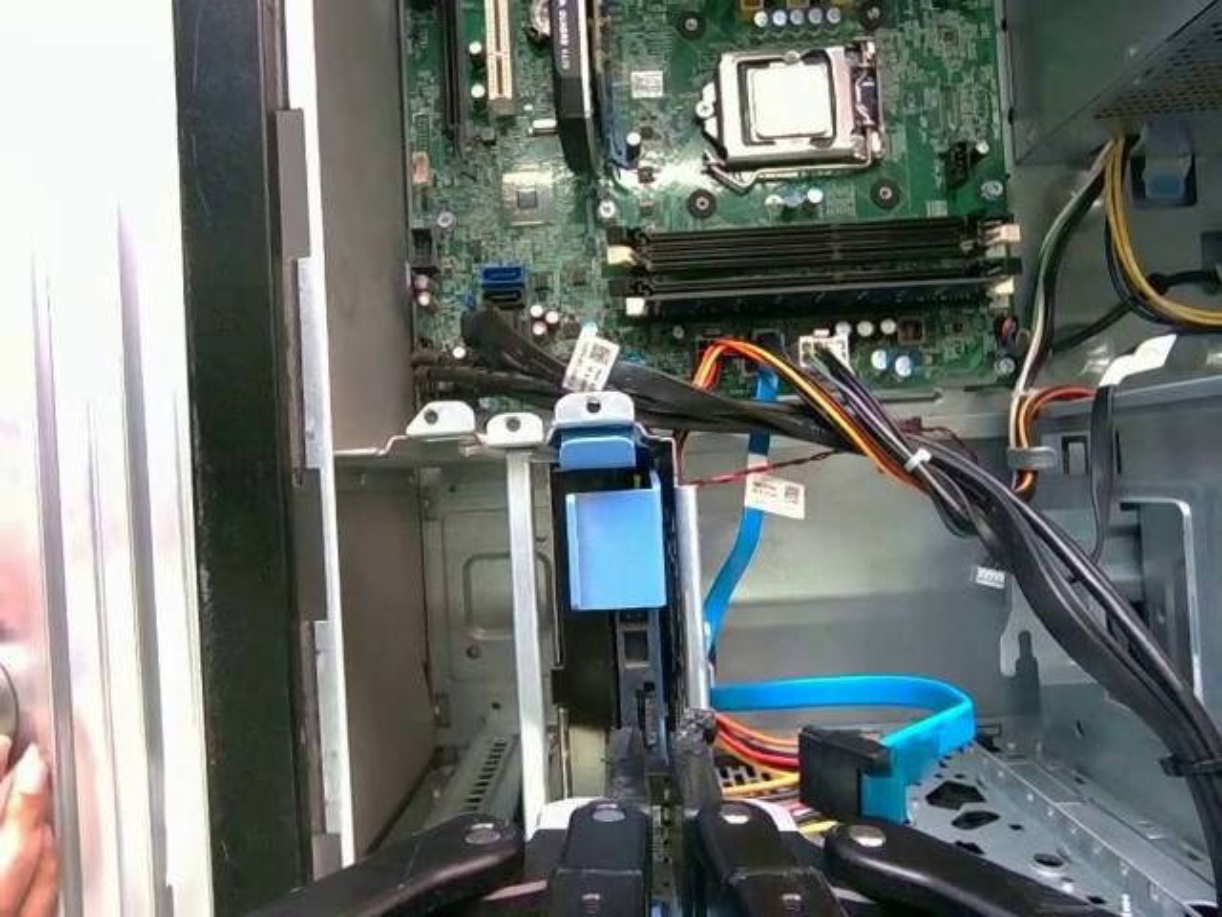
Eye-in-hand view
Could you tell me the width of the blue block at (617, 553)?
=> 21 millimetres
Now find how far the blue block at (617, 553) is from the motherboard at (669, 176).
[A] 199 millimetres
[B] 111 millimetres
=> [A]
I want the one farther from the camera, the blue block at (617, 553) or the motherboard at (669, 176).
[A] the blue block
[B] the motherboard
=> [B]
